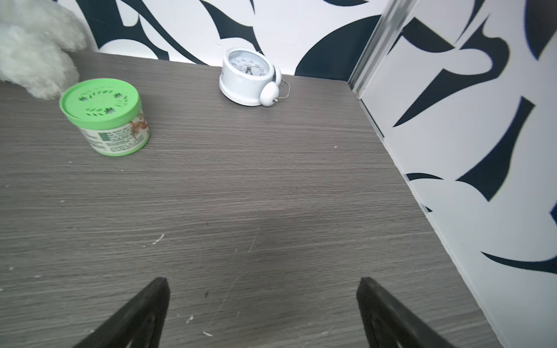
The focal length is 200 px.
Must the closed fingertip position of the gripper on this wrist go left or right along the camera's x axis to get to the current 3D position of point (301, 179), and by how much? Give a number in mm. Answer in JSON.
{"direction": "right", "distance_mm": 43}

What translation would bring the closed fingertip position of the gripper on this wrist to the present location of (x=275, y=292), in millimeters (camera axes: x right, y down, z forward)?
(5, 53, 90)

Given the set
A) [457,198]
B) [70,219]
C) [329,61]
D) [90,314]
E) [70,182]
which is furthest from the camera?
[329,61]

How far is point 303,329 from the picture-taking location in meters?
0.173

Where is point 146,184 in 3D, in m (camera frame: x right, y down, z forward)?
(-0.139, 0.009, 0.221)

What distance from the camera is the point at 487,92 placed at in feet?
0.871

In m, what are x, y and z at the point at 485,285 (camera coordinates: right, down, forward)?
(0.296, 0.140, 0.267)

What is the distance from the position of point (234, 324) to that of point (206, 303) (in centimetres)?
3.0

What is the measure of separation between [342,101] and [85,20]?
479 millimetres

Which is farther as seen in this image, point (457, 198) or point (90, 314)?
point (457, 198)

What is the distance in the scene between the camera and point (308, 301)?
0.612 ft

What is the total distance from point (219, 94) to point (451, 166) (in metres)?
0.396

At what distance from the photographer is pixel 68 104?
0.199 meters

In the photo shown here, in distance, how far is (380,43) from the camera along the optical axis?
0.405 metres

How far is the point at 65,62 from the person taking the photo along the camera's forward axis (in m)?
0.257

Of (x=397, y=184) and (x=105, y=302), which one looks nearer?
(x=105, y=302)

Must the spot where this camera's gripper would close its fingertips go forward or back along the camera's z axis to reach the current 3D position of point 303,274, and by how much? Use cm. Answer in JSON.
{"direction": "forward", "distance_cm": 10.4}

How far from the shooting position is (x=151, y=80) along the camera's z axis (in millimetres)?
333

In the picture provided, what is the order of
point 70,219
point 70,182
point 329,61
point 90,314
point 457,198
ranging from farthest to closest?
point 329,61 > point 457,198 > point 70,182 > point 70,219 > point 90,314

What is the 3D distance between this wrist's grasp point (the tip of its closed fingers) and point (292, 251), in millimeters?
121

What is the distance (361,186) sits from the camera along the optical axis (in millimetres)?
285

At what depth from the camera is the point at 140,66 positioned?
0.351 meters

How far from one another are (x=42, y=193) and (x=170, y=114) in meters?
0.162

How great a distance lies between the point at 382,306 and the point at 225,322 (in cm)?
14.0

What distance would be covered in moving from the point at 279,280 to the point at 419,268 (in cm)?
17.2

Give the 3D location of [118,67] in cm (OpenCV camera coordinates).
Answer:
(-26.2, -17.5, 33.8)
